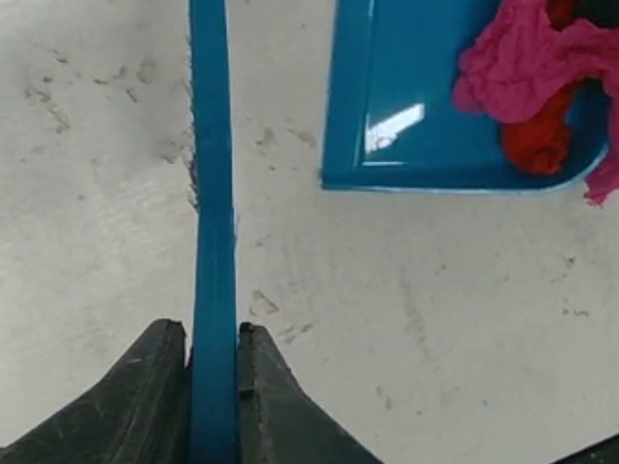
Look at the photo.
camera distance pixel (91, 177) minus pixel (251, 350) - 0.19 m
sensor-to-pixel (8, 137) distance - 0.30 m
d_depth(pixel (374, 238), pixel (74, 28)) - 0.06 m
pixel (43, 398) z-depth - 0.33 m
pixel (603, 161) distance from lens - 0.34 m
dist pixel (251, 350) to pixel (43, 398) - 0.24 m
